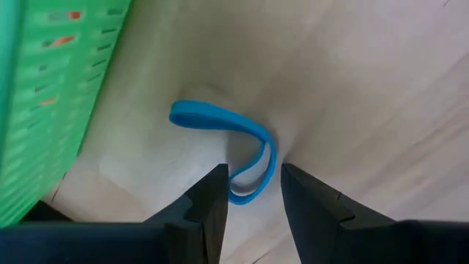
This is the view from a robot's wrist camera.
For a straight-on approach to the green basket located at [59, 33], shift the end effector 5.5 centimeters to the left and 5.9 centimeters up.
